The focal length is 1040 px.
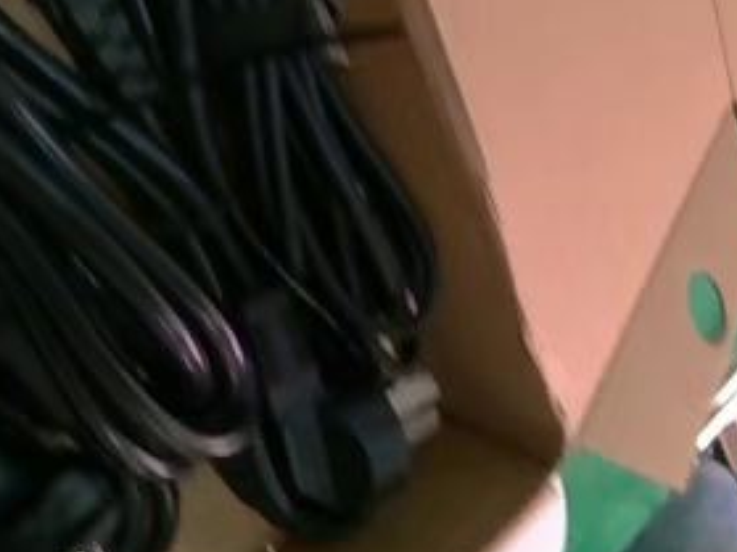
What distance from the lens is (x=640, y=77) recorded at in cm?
31.1

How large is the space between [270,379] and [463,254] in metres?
0.054

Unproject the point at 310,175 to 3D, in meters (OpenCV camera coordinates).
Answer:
(-0.013, -0.023, 0.233)

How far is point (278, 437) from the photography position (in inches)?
9.76

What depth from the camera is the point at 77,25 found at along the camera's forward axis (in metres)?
0.204

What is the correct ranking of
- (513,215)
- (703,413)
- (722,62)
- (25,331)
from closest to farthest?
(25,331) → (513,215) → (703,413) → (722,62)

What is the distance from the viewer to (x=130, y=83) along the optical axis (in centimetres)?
21.3

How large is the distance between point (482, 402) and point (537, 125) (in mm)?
77

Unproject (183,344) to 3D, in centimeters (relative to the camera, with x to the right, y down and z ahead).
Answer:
(-3.6, 1.3, 20.6)

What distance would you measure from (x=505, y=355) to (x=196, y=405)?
8.5 centimetres

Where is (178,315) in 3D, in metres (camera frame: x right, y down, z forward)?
(-0.036, 0.007, 0.204)

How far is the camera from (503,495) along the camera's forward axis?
0.275 metres

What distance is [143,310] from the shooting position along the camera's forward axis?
19.8 centimetres

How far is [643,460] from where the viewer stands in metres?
0.299

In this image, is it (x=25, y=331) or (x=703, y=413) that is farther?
(x=703, y=413)

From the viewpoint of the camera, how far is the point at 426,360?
28.3 cm

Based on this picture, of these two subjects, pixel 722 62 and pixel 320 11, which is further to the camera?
pixel 722 62

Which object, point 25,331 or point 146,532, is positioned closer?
point 25,331

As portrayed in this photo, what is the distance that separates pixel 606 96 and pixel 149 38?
13.9 cm

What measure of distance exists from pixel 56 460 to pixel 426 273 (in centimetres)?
9.3

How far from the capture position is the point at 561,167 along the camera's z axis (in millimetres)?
269

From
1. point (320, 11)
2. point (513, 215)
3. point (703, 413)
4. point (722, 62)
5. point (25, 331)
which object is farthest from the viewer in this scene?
point (722, 62)

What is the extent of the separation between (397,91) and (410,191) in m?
0.027
